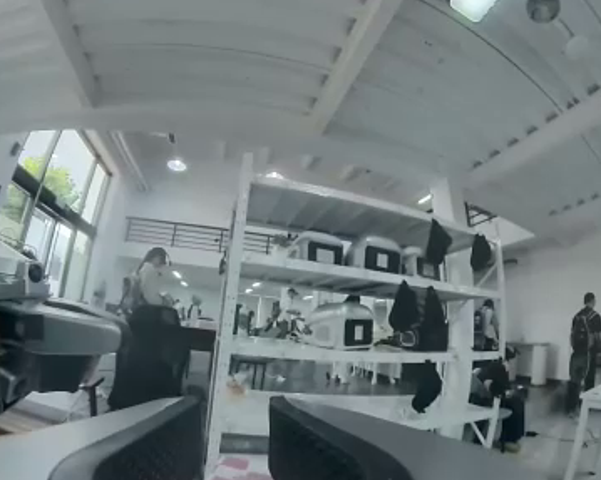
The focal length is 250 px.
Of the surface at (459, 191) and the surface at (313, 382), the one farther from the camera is the surface at (313, 382).
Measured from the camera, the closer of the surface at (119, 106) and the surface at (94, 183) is the surface at (119, 106).
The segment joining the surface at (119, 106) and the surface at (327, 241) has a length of 1.97 metres.
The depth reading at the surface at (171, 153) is 5.63 metres.
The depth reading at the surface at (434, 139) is 2.35 metres.
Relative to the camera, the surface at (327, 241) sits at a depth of 1.48 metres.
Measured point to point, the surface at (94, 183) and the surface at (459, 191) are 7.01 metres apart.
